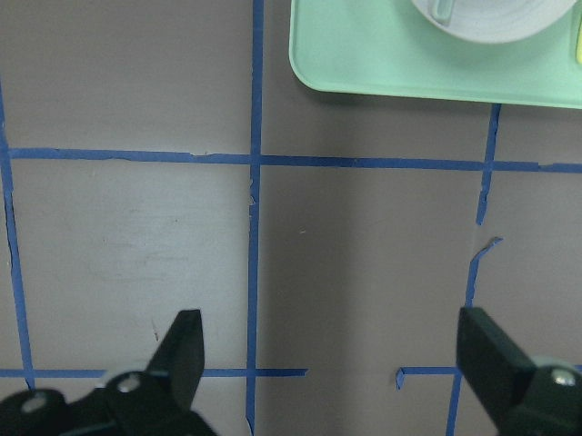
* **the surface at 230,294 distance to camera (inches):** 17.6
* **estimated depth of the surface at 33,225 (inches):** 16.3
* **the surface at 375,260 depth value (inches):** 17.7
* **the surface at 297,96 camera range (inches):** 16.0
* **the surface at 438,200 depth (from camera) (inches):** 17.3
* **the surface at 297,96 / the surface at 375,260 distance (inches):** 7.3
